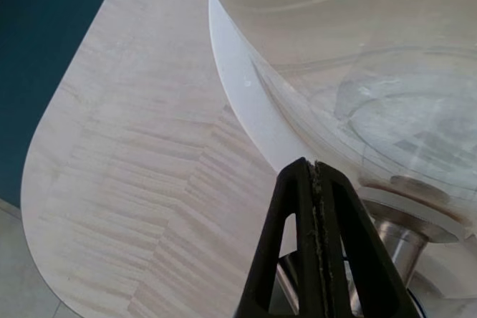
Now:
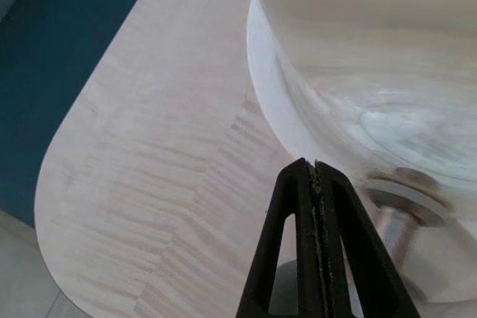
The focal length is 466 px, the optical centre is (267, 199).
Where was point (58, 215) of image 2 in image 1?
[45, 210]
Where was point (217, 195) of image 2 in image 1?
[210, 184]
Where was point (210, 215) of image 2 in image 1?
[203, 206]
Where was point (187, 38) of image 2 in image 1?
[173, 12]
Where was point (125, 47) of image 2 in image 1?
[108, 25]
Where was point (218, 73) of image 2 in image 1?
[207, 49]
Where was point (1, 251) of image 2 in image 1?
[12, 239]
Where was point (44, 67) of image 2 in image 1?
[36, 50]
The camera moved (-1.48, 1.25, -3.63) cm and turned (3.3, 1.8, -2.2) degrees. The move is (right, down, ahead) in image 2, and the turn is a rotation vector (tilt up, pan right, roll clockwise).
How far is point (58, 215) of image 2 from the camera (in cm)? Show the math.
Same point in image 1: (45, 210)
Lens distortion: small
With the camera's turn undone = (45, 210) rotated by (-3.3, -1.8, 2.2) degrees = (25, 228)
Parallax in x = 25 - 58 = -33 px
Pixels from centre = 25 - 267 = -242 px
Depth = (focal length * move right - pixels from centre * move ahead) / parallax = (466 * (-1.48) - (-242) * (-3.63)) / (-33) = (-689.68 - 878.46) / (-33) = -1568.14 / (-33) = 47.5 cm
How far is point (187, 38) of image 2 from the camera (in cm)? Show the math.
Same point in image 1: (173, 12)
Lens distortion: small
With the camera's turn undone = (173, 12) rotated by (-3.3, -1.8, 2.2) degrees = (166, 38)
Parallax in x = 166 - 187 = -21 px
Pixels from centre = 166 - 267 = -101 px
Depth = (focal length * move right - pixels from centre * move ahead) / parallax = (466 * (-1.48) - (-101) * (-3.63)) / (-21) = (-689.68 - 366.63) / (-21) = -1056.31 / (-21) = 50.3 cm
